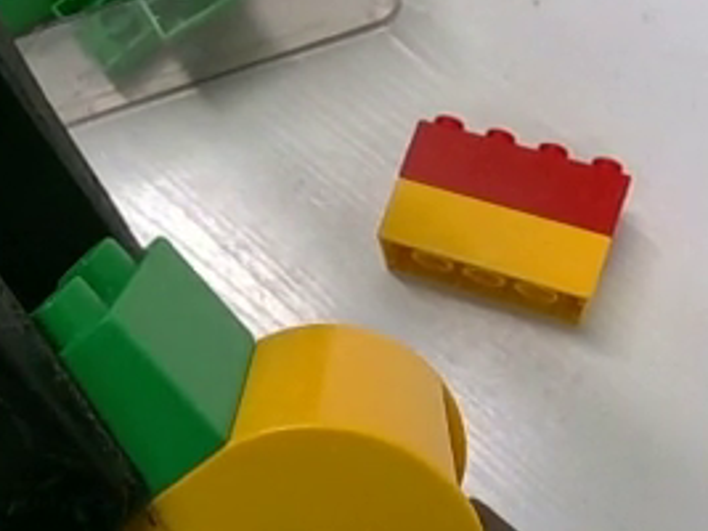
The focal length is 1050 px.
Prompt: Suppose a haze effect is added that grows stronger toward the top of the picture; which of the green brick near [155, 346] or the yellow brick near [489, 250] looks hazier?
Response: the yellow brick

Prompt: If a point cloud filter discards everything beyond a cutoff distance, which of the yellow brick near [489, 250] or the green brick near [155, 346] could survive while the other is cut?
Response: the green brick

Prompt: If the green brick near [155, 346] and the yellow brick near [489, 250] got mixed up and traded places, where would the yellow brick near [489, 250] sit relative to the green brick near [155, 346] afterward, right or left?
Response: left

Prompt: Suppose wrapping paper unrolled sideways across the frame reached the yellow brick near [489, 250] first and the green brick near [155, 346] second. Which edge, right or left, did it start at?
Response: right

